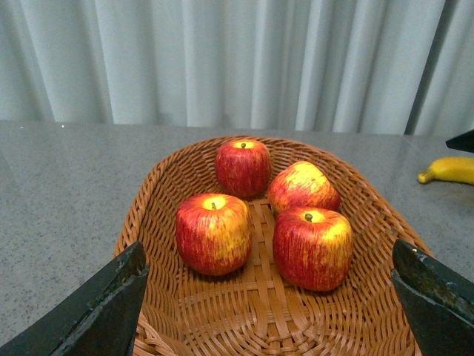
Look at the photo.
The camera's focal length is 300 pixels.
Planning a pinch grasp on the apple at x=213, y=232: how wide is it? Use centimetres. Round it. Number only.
6
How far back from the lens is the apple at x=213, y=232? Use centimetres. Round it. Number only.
23
